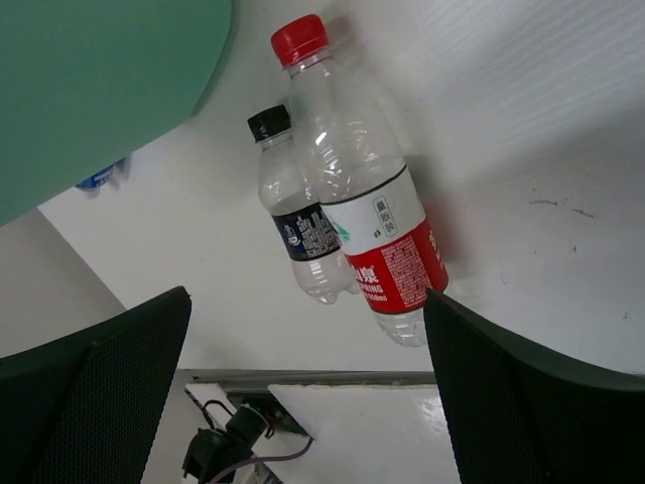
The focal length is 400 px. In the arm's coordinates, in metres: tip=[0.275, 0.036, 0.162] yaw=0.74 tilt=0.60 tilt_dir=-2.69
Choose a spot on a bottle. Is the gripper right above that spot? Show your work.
Bottle: at (357, 171)
Where the gripper would land: (448, 139)
Error right in the picture ≈ -0.036 m
Error up in the picture ≈ -0.010 m
Picture right, in the arm's axes = (cos(yaw), sin(yaw)) = (cos(0.74), sin(0.74)) = (0.738, 0.674)
Picture up, in the arm's axes = (-sin(yaw), cos(yaw)) = (-0.674, 0.738)
Move = error right × picture right + error up × picture up = -0.036 × (0.738, 0.674) + (-0.010) × (-0.674, 0.738) = (-0.020, -0.032) m
Goal = tip + move = (0.275, 0.036) + (-0.020, -0.032) = (0.255, 0.004) m
Distance to move = √((-0.020)² + (-0.032)²) = 0.038 m
Lined up (within 0.02 m)? 0.038 ≥ 0.02, so no
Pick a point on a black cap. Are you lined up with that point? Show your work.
Black cap: at (272, 121)
Where the gripper would land: (448, 139)
Error right in the picture ≈ -0.113 m
Error up in the picture ≈ -0.004 m
Picture right, in the arm's axes = (cos(yaw), sin(yaw)) = (cos(0.74), sin(0.74)) = (0.738, 0.674)
Picture up, in the arm's axes = (-sin(yaw), cos(yaw)) = (-0.674, 0.738)
Move = error right × picture right + error up × picture up = -0.113 × (0.738, 0.674) + (-0.004) × (-0.674, 0.738) = (-0.081, -0.079) m
Goal = tip + move = (0.275, 0.036) + (-0.081, -0.079) = (0.194, -0.043) m
Distance to move = √((-0.081)² + (-0.079)²) = 0.113 m
Lined up (within 0.02 m)? 0.113 ≥ 0.02, so no
